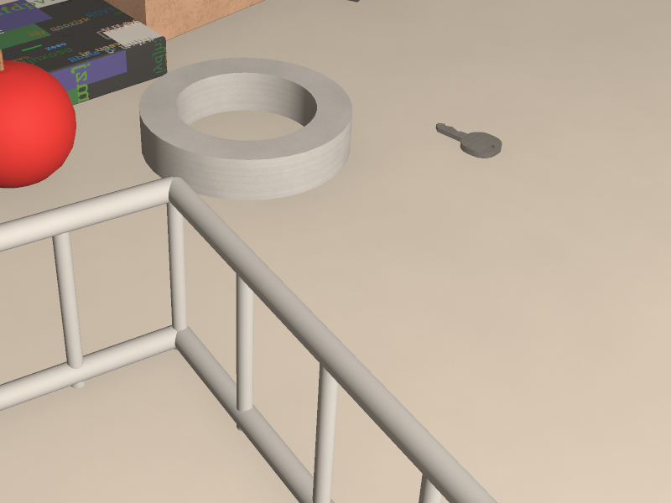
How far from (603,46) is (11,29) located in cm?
37.7

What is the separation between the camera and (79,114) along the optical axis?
0.64 m

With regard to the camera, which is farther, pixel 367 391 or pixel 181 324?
pixel 181 324

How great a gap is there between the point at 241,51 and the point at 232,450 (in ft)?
1.14

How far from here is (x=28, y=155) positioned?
21.47 inches

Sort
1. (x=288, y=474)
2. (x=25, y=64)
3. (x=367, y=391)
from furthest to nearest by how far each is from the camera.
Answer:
(x=25, y=64), (x=288, y=474), (x=367, y=391)

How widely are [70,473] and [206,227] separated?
0.11m

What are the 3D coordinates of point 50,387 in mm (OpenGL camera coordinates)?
(-113, -54, -448)

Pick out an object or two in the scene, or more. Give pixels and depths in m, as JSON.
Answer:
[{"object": "key", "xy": [473, 142], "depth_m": 0.630}]

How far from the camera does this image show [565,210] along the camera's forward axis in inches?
23.02

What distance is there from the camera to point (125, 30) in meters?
0.67

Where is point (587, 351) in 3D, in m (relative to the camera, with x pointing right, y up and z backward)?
(0.110, -0.044, -0.493)

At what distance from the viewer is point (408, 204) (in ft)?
1.91

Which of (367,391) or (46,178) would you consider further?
(46,178)

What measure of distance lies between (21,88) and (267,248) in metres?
0.14

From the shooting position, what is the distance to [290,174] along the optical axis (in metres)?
0.57

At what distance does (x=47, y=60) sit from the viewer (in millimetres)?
638

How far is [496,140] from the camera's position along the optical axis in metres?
0.63
